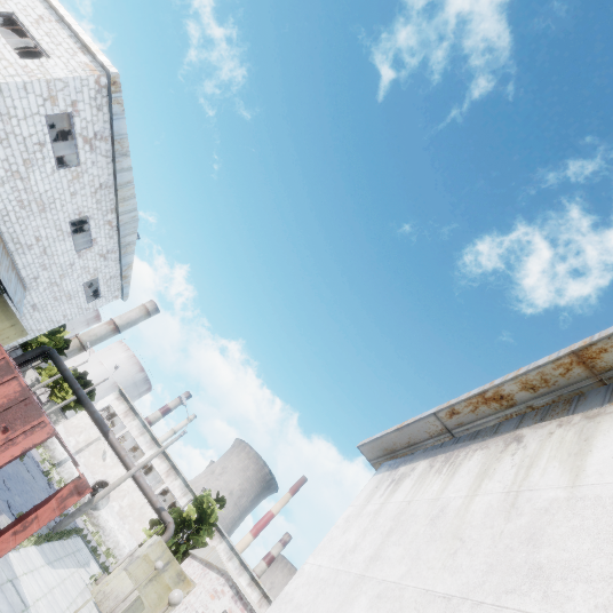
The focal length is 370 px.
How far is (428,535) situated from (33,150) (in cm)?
1951

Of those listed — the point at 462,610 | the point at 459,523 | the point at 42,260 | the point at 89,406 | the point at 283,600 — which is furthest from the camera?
the point at 89,406

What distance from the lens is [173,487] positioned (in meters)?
44.1

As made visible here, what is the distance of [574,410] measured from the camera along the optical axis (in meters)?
4.87

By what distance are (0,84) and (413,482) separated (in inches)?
705

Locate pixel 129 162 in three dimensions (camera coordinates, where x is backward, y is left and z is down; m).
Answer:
(-19.08, 9.19, -7.47)

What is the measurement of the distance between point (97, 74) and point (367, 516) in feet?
59.8

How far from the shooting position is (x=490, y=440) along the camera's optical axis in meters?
5.80

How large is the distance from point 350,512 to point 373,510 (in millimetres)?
873

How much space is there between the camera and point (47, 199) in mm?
17894

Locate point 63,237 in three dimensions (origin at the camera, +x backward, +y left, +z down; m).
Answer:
(-20.53, 13.58, -3.87)

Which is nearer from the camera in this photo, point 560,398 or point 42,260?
point 560,398

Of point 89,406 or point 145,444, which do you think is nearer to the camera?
point 89,406

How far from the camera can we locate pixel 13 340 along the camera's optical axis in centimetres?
2137

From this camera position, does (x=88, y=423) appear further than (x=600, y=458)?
Yes

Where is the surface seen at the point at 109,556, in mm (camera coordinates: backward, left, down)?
(-35958, 19260, 24404)

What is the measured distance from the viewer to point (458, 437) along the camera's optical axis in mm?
6767

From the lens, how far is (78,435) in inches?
1696

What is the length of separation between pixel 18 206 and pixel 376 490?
774 inches

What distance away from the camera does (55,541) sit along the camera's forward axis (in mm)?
20542

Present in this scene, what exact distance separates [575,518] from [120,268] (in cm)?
2824

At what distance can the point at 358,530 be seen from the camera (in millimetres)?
6495

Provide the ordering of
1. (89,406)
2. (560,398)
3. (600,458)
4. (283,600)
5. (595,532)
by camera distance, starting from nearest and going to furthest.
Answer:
(595,532) < (600,458) < (560,398) < (283,600) < (89,406)
